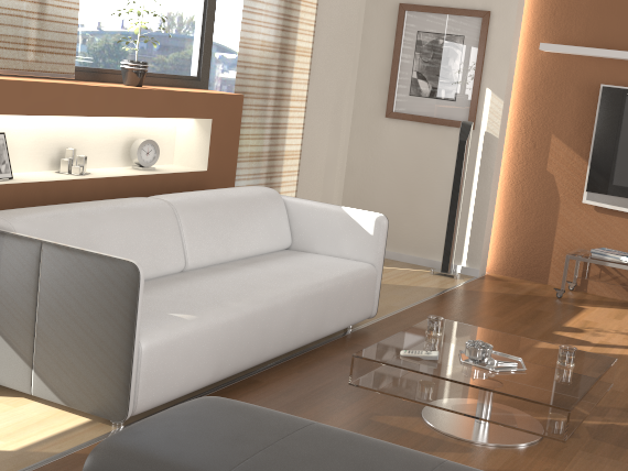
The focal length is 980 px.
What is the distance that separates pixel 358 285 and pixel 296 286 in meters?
0.64

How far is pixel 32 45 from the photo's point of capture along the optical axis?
4619mm

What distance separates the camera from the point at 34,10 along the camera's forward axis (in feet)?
15.1

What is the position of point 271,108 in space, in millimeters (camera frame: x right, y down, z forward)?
(-286, -862, 6633)

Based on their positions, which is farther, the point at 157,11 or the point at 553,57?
the point at 553,57

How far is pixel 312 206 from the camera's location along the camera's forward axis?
18.5 ft

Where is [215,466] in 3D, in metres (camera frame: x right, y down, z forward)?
(-0.26, 0.62, 2.64)

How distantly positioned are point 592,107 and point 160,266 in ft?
12.9

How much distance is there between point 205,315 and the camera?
4.01 metres

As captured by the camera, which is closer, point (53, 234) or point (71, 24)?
point (53, 234)

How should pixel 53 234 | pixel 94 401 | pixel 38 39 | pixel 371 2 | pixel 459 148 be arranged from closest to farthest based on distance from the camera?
pixel 94 401
pixel 53 234
pixel 38 39
pixel 459 148
pixel 371 2

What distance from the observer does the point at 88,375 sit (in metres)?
3.67

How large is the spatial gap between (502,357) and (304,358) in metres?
1.11

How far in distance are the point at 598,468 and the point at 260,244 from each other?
2.28 metres

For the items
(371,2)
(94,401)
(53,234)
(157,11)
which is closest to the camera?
(94,401)

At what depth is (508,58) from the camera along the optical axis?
7.15 m

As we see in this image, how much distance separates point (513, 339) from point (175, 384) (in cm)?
159

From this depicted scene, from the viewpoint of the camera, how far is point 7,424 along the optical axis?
144 inches

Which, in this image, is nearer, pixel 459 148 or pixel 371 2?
pixel 459 148

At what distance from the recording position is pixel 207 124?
5906mm

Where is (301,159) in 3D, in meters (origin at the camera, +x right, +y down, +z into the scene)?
(-0.09, -0.56, 7.18)

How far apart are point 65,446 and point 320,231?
243 cm

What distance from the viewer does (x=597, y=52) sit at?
6897 millimetres
